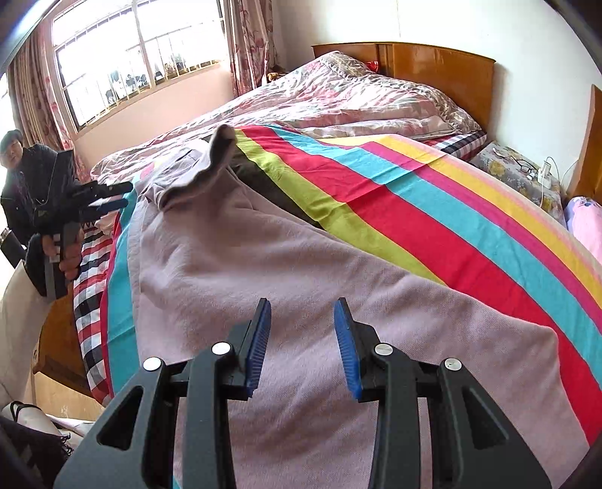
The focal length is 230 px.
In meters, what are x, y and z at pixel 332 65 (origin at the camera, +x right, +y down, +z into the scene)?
(0.199, -1.256, 1.219)

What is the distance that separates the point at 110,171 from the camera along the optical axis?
886 millimetres

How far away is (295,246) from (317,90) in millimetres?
1448

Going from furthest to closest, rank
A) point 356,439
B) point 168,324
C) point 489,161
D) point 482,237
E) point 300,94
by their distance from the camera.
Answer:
point 300,94, point 489,161, point 482,237, point 168,324, point 356,439

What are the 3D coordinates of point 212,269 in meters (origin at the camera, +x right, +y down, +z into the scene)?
(-0.083, 0.019, 0.201)

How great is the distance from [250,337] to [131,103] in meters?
2.279

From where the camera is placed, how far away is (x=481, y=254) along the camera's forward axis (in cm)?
19.0

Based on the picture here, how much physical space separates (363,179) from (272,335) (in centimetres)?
23.3

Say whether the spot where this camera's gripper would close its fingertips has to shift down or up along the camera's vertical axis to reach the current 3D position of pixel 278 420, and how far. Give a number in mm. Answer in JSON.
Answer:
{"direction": "down", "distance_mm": 69}

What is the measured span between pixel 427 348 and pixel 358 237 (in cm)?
12.5

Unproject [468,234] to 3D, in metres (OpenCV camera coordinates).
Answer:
(0.183, -0.015, 0.210)

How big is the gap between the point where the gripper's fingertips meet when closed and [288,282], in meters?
0.065

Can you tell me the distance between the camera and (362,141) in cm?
39.7

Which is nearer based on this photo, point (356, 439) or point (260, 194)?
point (356, 439)

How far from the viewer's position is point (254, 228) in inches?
9.25

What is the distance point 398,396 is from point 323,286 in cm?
13.6

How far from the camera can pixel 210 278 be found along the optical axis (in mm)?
187

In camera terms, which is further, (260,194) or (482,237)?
(260,194)

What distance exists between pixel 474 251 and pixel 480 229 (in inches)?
1.62

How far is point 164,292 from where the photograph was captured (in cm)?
18.1

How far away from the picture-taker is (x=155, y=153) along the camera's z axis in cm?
96.5

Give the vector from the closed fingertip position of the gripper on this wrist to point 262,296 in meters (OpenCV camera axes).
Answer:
(-0.033, 0.001, 0.050)

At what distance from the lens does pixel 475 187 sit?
26.3 centimetres

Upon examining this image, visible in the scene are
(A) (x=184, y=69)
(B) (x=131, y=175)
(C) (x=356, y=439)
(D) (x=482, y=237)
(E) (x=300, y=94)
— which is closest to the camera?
(C) (x=356, y=439)

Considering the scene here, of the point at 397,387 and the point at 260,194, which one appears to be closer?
the point at 397,387

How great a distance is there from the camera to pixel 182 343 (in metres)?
0.150

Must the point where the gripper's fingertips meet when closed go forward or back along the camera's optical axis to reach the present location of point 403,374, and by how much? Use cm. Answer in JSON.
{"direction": "back", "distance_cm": 6.8}
